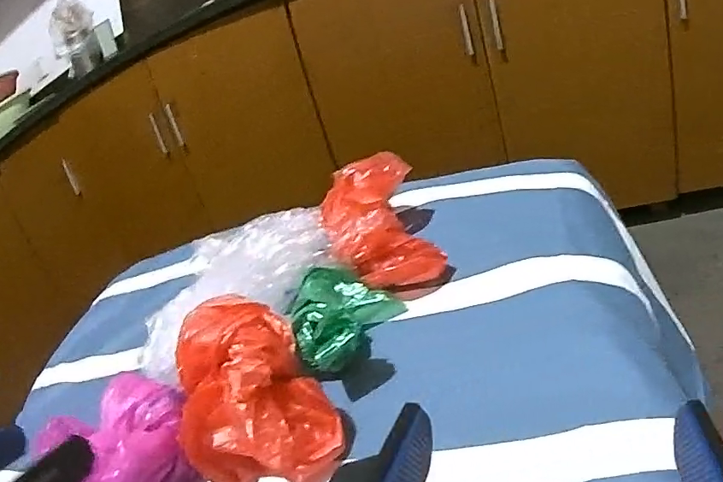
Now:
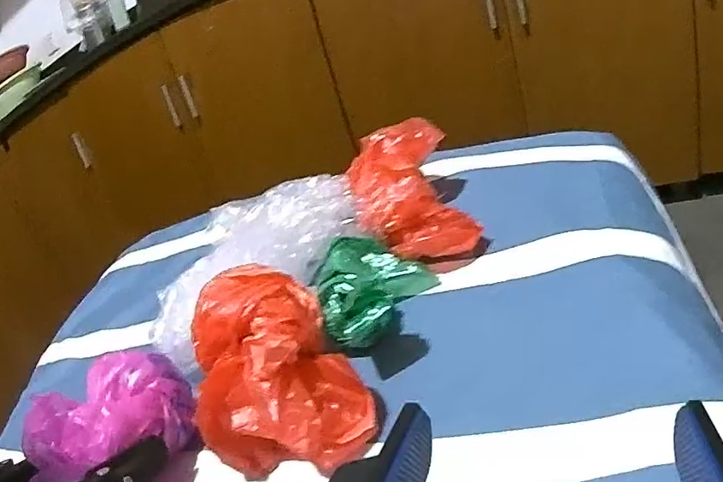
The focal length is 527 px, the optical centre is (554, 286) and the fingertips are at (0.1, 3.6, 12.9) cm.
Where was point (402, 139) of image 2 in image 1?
[371, 173]
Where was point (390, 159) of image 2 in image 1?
[359, 193]
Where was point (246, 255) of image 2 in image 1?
[226, 286]
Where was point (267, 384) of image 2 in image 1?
[243, 405]
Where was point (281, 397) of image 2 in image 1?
[256, 417]
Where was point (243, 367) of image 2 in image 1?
[223, 390]
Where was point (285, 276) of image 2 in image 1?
[262, 306]
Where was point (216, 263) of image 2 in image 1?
[199, 293]
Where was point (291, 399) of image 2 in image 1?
[266, 419]
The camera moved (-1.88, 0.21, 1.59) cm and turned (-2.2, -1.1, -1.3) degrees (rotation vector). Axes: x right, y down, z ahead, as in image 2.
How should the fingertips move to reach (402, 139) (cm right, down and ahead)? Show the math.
Match in image 1: (371, 173)
Lens distortion: too large to triangulate
Depth by eye ~ 33.1 cm
Right of the camera ~ -10.1 cm
Down from the camera ~ -9.8 cm
From the fingertips = (right, down, depth) - fingertips = (-10.1, -9.8, 33.1) - (0.1, 3.6, 12.9) = (-10.2, -13.4, 20.2) cm
Between the fingers? no
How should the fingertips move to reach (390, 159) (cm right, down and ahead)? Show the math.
Match in image 1: (359, 193)
Lens distortion: too large to triangulate
Depth by eye ~ 32.6 cm
Right of the camera ~ -10.7 cm
Down from the camera ~ -8.3 cm
From the fingertips = (right, down, depth) - fingertips = (-10.7, -8.3, 32.6) - (0.1, 3.6, 12.9) = (-10.8, -11.9, 19.7) cm
Between the fingers? no
